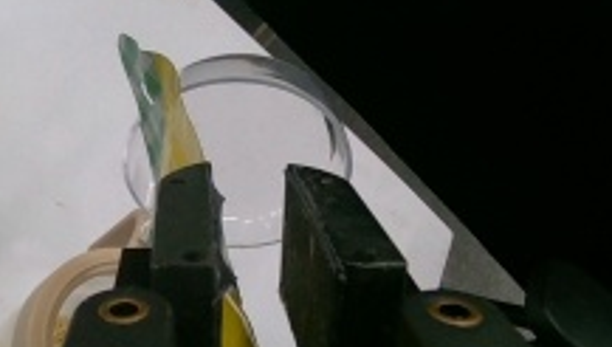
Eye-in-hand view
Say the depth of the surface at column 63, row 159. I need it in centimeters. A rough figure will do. Approximately 33cm.
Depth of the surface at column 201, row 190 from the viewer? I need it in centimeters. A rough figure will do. I'd say 10cm.
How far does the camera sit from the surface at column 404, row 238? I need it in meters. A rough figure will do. 0.51m from the camera.
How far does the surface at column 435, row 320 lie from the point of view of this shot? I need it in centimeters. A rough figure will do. Its depth is about 8cm.
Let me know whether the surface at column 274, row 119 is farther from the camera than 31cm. nope
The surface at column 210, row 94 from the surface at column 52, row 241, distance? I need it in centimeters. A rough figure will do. Best guess: 16cm.
